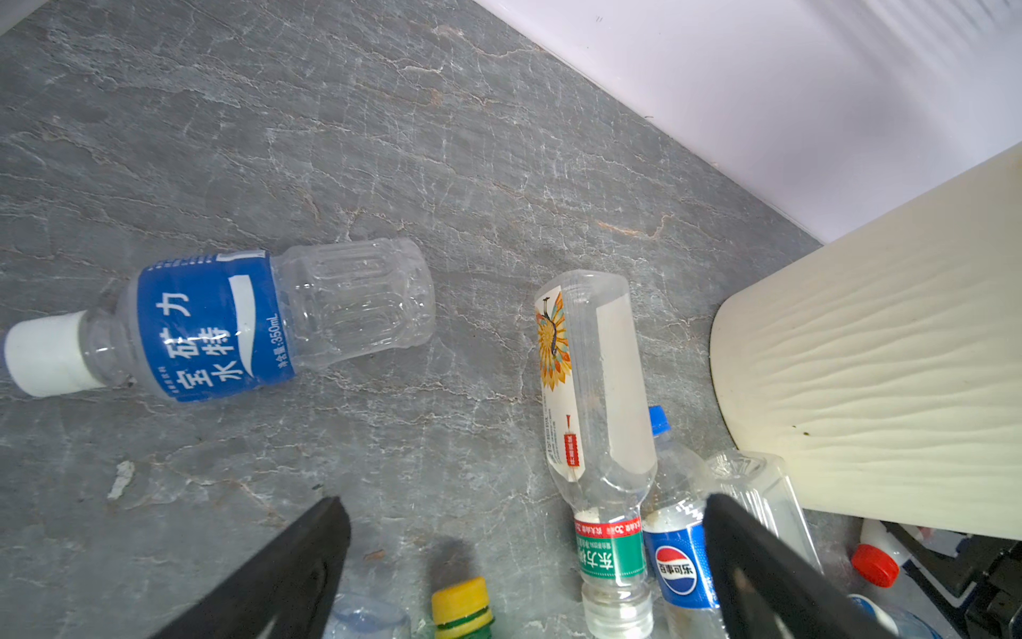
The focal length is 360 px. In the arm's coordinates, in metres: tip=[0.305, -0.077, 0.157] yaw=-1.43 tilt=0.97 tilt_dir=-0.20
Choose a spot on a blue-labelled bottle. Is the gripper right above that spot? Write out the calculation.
Blue-labelled bottle: at (222, 326)
Where the gripper would land: (407, 504)
Offset right in the picture ≈ -0.096 m
Offset up in the picture ≈ 0.068 m
Picture right, in the arm's axes = (cos(yaw), sin(yaw)) = (cos(-1.43), sin(-1.43)) = (0.140, -0.990)
Picture up, in the arm's axes = (-sin(yaw), cos(yaw)) = (0.990, 0.140)
Move = offset right * picture right + offset up * picture up = -0.096 * (0.140, -0.990) + 0.068 * (0.990, 0.140) = (0.054, 0.105) m
Target = tip + move = (0.305, -0.077) + (0.054, 0.105) = (0.359, 0.028) m
Distance to move = sqrt(0.054^2 + 0.105^2) = 0.118 m
Lined up (within 0.02 m)? 0.118 >= 0.02, so no
